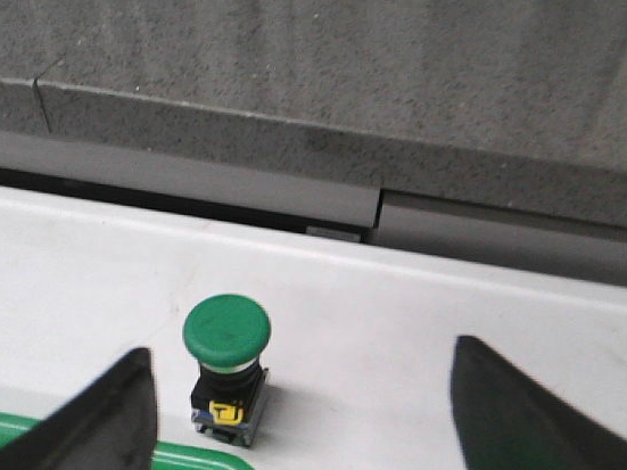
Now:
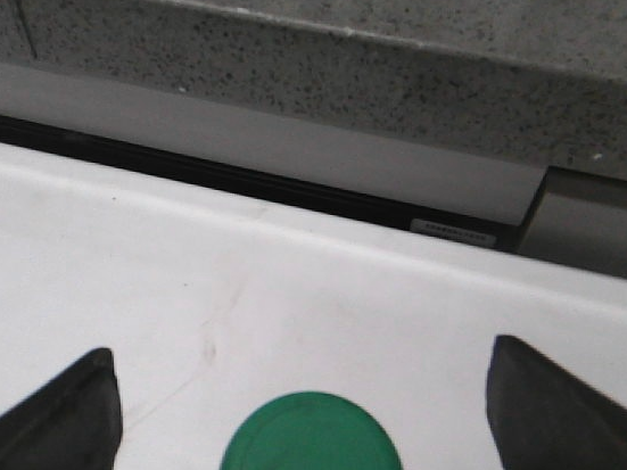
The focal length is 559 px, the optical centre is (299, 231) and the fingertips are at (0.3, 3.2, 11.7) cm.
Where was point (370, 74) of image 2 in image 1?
[263, 138]
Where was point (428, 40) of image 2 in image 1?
[294, 118]
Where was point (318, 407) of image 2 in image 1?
[230, 299]
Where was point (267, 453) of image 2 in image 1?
[205, 317]
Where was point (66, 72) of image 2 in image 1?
[71, 140]
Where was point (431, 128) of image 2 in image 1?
[303, 167]
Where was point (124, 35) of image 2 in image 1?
[111, 118]
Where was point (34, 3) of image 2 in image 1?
[52, 100]
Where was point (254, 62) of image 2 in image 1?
[194, 132]
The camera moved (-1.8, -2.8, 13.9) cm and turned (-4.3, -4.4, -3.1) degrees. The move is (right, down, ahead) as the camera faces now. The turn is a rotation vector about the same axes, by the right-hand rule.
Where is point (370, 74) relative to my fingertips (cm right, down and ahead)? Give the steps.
Same point in image 1: (263, 138)
Lens distortion: small
Without the rotation = (263, 138) rotated by (4.3, 4.4, 3.1) degrees = (312, 94)
Parallax in x = 312 − 370 = -58 px
Pixels from centre = 312 − 299 = 13 px
Depth = (focal length × move right − pixels from centre × move ahead) / parallax = (559 × (-1.8) − 13 × 13.9) / (-58) = (-1006.2 − 180.7) / (-58) = -1186.9 / (-58) = 20.5 cm
Right of the camera = (x − centre x) × depth / focal length = (370 − 299) × 20.5 / 559 = 2.6 cm
Down from the camera = (y − centre y) × depth / focal length = (74 − 231) × 20.5 / 559 = -5.8 cm
Offset = (right, down, depth) − fingertips = (2.6, -5.8, 20.5) − (0.3, 3.2, 11.7) = (2.3, -9.0, 8.8) cm
Between the fingers? no
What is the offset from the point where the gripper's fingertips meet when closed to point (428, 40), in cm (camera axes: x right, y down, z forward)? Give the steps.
Same point in image 1: (294, 118)
Lens distortion: small
Without the rotation = (294, 118) rotated by (4.3, 4.4, 3.1) degrees = (345, 74)
Parallax in x = 345 − 428 = -83 px
Pixels from centre = 345 − 299 = 46 px
Depth = (focal length × move right − pixels from centre × move ahead) / parallax = (559 × (-1.8) − 46 × 13.9) / (-83) = (-1006.2 − 639.4) / (-83) = -1645.6 / (-83) = 19.8 cm
Right of the camera = (x − centre x) × depth / focal length = (428 − 299) × 19.8 / 559 = 4.6 cm
Down from the camera = (y − centre y) × depth / focal length = (40 − 231) × 19.8 / 559 = -6.8 cm
Offset = (right, down, depth) − fingertips = (4.6, -6.8, 19.8) − (0.3, 3.2, 11.7) = (4.3, -10.0, 8.1) cm
Between the fingers? no
